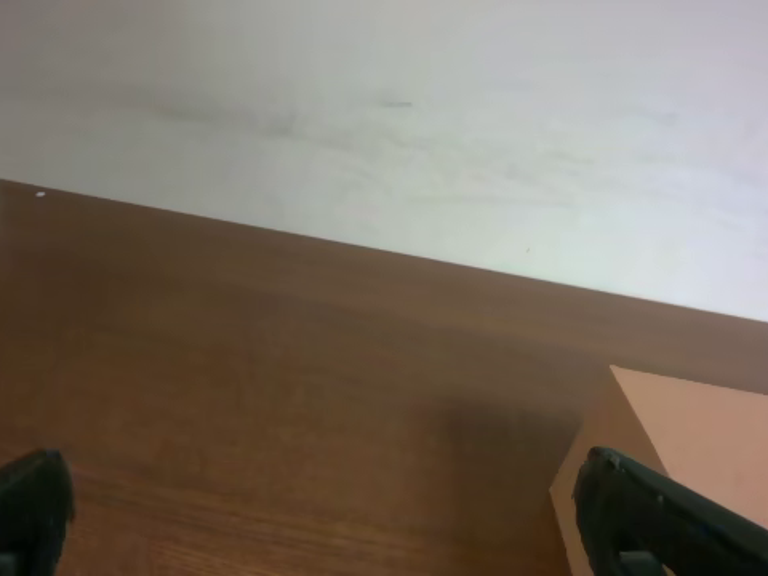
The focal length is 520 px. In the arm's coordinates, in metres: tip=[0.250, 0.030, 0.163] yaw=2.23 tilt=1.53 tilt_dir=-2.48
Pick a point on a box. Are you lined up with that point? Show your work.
Box: pixel (743, 448)
Spot straight below the gripper: below the picture
Error right in the picture: about 0.207 m
Error up in the picture: about 0.110 m
Picture right, in the arm's axes = (cos(yaw), sin(yaw)) = (cos(2.23), sin(2.23)) = (-0.612, 0.790)
Picture up, in the arm's axes = (-sin(yaw), cos(yaw)) = (-0.790, -0.612)
Move = error right * picture right + error up * picture up = 0.207 * (-0.612, 0.790) + 0.110 * (-0.790, -0.612) = (-0.214, 0.096) m
Goal = tip + move = (0.250, 0.030) + (-0.214, 0.096) = (0.036, 0.126) m
Length of the move = sqrt((-0.214)^2 + 0.096^2) = 0.235 m
Lined up (within 0.02 m)? 0.235 >= 0.02, so no
